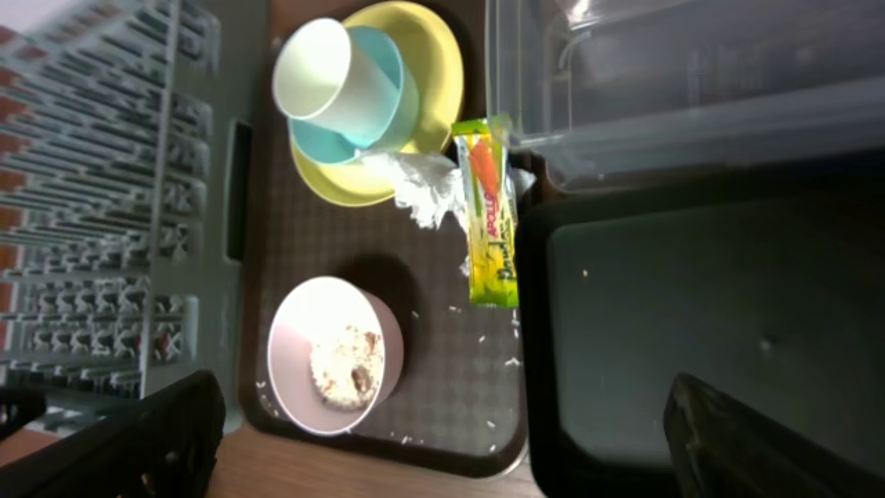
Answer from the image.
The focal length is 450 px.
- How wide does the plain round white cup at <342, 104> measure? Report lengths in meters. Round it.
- 0.07 m
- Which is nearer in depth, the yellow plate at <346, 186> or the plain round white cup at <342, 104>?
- The plain round white cup
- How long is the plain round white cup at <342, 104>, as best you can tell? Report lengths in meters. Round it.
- 0.09 m
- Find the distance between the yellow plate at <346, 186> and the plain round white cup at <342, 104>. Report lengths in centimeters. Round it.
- 10 cm
